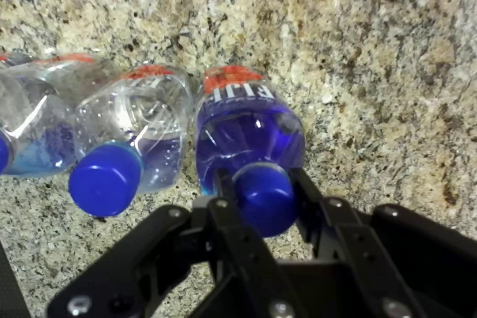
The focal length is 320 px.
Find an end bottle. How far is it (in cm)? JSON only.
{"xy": [250, 127], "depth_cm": 17.5}
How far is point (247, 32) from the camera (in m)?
0.28
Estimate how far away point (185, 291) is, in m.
0.41
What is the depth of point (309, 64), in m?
0.29
